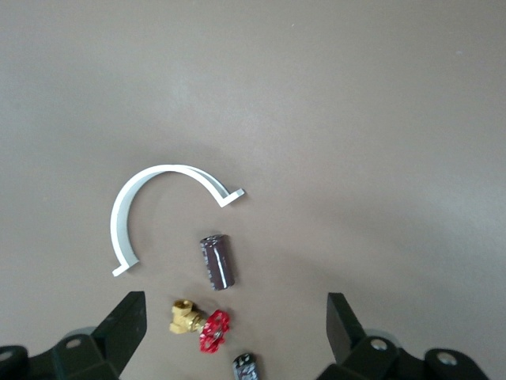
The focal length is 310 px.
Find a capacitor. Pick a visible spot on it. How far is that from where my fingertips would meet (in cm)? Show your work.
Where the fingertips would meet: at (236, 309), depth ≈ 16.4 cm
Capacitor: at (217, 263), depth ≈ 36.5 cm
Ahead = object depth − fingertip depth = 36.5 − 16.4 = 20.1 cm
Right of the fingertips ≈ -3.5 cm
Down from the fingertips ≈ 2.1 cm
Total distance = √(ahead² + right² + down²) = √(20.1² + (-3.5)² + 2.1²) = 20.5 cm
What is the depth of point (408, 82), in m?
0.329
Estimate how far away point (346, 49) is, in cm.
33.8
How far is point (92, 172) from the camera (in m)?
0.411
